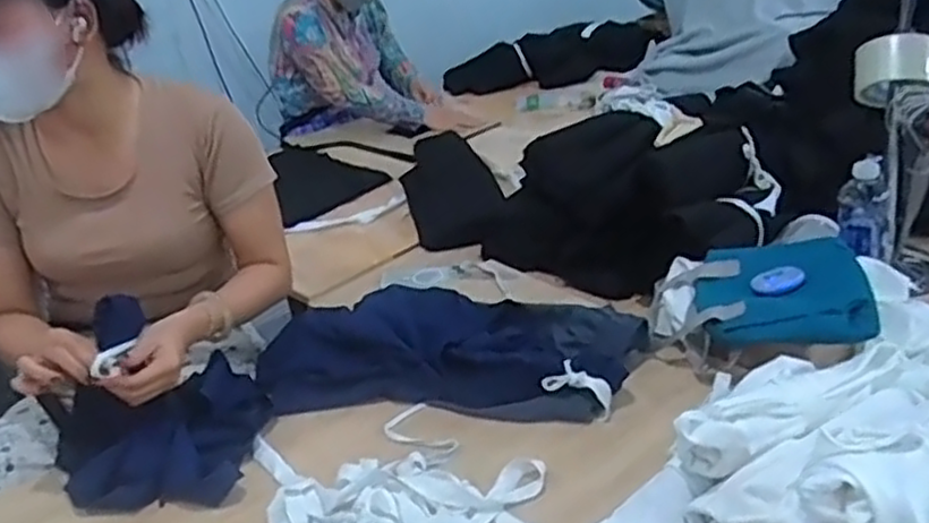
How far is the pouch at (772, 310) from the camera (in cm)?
98.8
